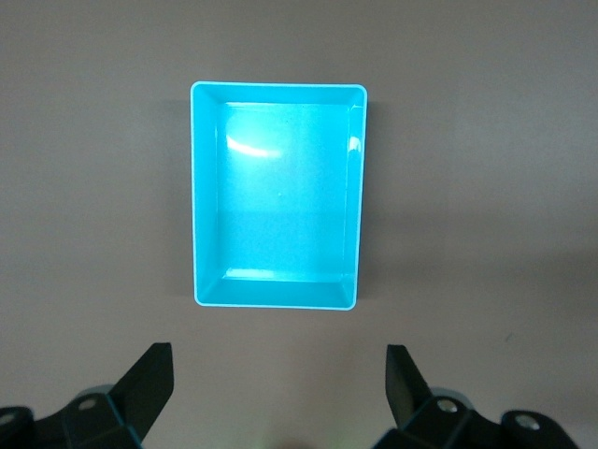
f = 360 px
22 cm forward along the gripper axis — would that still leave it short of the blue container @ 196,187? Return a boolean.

true

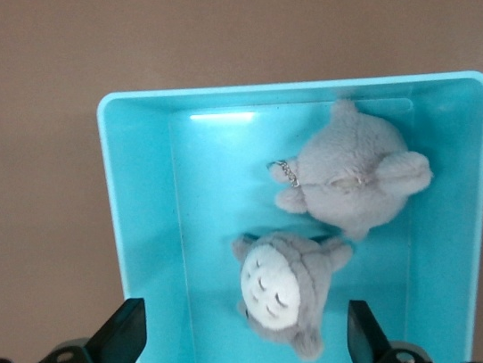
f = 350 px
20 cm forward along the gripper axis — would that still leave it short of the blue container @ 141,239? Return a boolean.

false

